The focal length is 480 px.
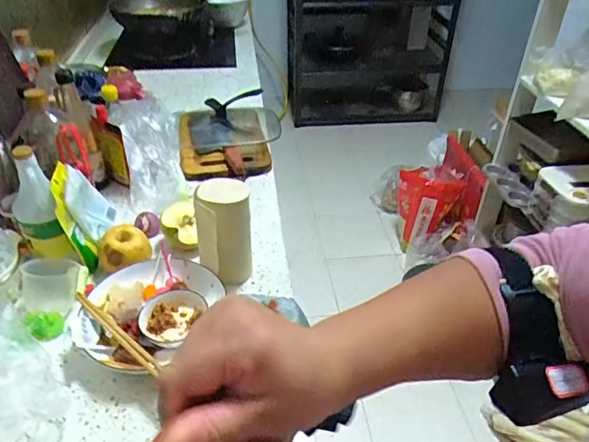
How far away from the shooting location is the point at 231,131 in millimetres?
1161

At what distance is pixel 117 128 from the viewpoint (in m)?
0.94

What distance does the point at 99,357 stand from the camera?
644 millimetres

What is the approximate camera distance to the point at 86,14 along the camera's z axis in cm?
141.4

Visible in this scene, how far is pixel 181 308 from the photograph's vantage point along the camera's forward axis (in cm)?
72.3

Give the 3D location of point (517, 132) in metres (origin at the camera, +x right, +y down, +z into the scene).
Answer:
(0.638, -0.254, 1.371)

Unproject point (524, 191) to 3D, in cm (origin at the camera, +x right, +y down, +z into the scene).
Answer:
(79.2, -10.3, 165.1)

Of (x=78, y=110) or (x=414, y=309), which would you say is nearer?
(x=414, y=309)

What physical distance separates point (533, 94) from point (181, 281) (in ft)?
3.98

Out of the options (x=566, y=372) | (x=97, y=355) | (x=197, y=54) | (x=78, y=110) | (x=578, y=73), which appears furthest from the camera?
(x=197, y=54)

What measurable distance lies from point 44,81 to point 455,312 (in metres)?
0.90

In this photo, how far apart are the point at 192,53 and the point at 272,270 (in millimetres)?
1181

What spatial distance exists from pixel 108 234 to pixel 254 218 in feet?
0.87

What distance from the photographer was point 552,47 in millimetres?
1251

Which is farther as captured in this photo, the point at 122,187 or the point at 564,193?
the point at 564,193

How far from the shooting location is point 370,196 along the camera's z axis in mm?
2315

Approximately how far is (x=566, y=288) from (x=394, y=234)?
5.783 ft

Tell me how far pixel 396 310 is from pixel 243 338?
12.8cm

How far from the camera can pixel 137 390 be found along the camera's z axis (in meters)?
0.64

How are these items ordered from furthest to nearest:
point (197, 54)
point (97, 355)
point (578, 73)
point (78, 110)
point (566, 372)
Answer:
point (197, 54)
point (578, 73)
point (78, 110)
point (97, 355)
point (566, 372)

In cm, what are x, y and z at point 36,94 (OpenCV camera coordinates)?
(-42.6, -21.0, 79.4)

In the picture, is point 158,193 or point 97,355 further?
point 158,193

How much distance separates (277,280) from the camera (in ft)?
2.57
